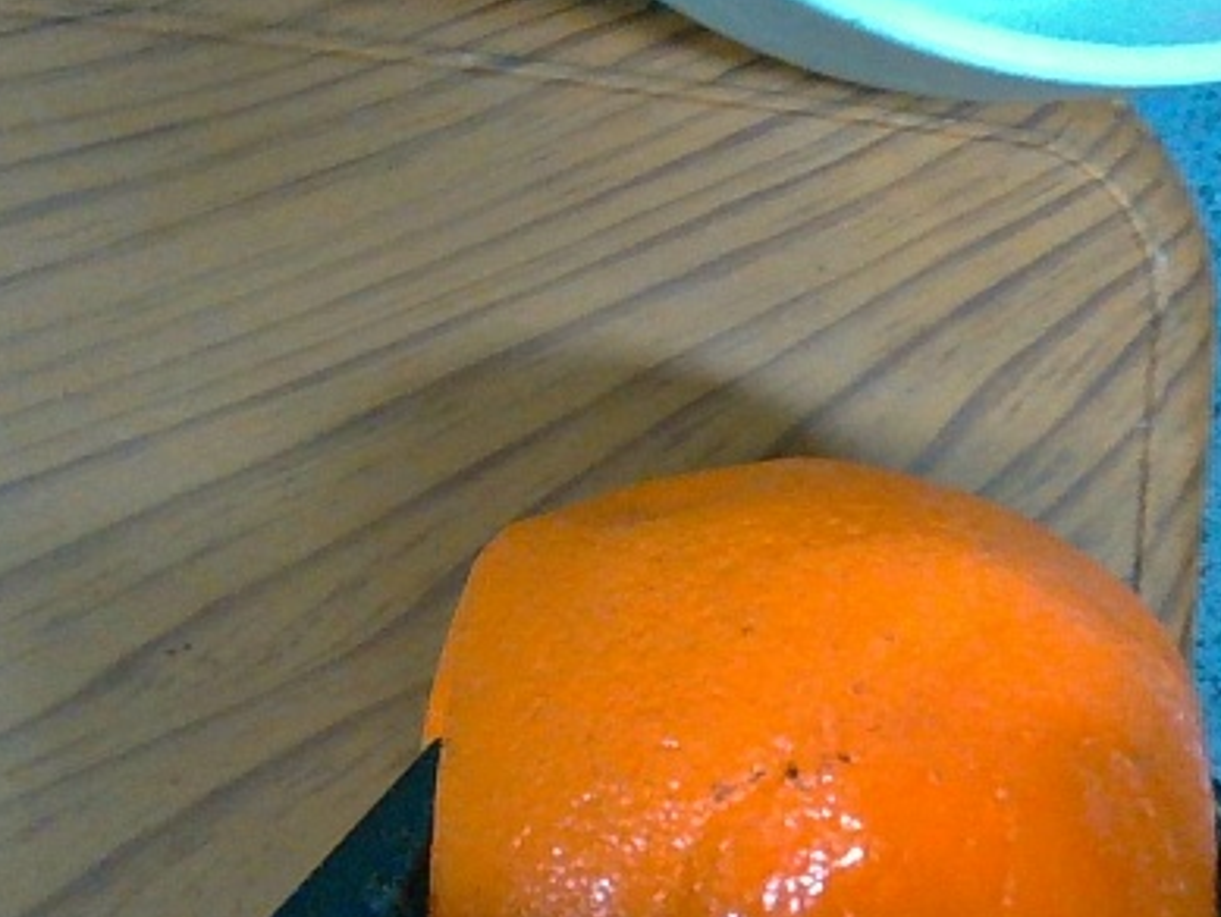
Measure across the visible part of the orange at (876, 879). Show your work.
Physical size ≈ 5.1 cm
Endpoints: (431, 879), (1213, 879)
Size in pixels = 1213 - 431 = 782 px
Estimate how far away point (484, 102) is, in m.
0.128
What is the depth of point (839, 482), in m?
0.092
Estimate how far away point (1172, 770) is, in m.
0.083
